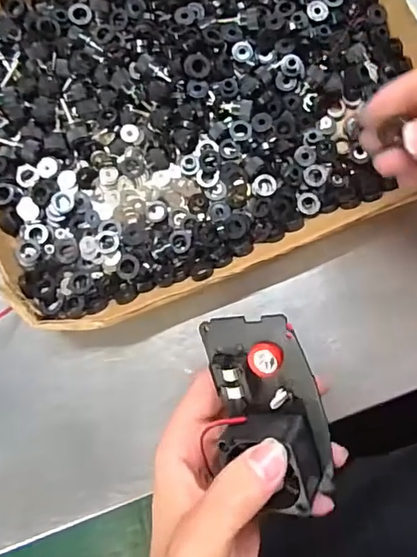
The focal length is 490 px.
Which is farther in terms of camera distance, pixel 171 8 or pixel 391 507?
pixel 391 507

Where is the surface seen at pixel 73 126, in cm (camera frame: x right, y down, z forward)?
(-9.2, -10.7, 33.8)

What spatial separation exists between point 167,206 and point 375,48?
7.61 inches

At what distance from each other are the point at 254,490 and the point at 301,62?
0.871 feet

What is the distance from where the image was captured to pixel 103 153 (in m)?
0.336

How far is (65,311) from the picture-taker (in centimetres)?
33.1

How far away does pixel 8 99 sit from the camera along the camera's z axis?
33.7 centimetres

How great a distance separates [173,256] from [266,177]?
0.083m

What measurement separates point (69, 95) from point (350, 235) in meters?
0.225

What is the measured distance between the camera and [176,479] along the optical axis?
0.259m

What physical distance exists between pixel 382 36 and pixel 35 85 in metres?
0.251

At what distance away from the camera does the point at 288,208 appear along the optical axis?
32.4 cm

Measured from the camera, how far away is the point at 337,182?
0.331 meters

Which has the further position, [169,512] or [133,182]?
[133,182]

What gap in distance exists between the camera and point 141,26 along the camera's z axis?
0.333m

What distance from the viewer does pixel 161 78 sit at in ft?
1.087

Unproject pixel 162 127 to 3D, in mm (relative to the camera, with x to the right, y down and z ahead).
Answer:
(-31, -105, 330)

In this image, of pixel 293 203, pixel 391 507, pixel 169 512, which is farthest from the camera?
pixel 391 507

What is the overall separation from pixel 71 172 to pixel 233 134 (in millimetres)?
113

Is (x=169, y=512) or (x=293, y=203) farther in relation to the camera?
(x=293, y=203)

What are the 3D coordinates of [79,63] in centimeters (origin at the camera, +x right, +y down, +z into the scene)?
(-8.6, -14.7, 32.6)

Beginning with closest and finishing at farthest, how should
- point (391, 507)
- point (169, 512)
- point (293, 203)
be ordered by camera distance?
point (169, 512) < point (293, 203) < point (391, 507)

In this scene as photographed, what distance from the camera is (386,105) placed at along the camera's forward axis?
213mm
